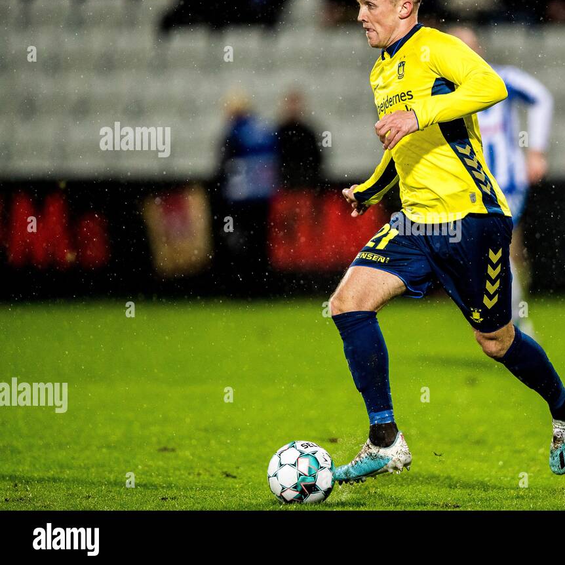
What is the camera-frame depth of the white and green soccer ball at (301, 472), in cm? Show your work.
Edges: (267, 472), (333, 472)
Physical size across the view: about 23.8 cm
Size in pixels = 333 - 267 = 66 px
Focal length: about 1160 px
Depth = focal length * physical size / size in pixels = 1160 * 23.8 / 66 = 418.3 cm
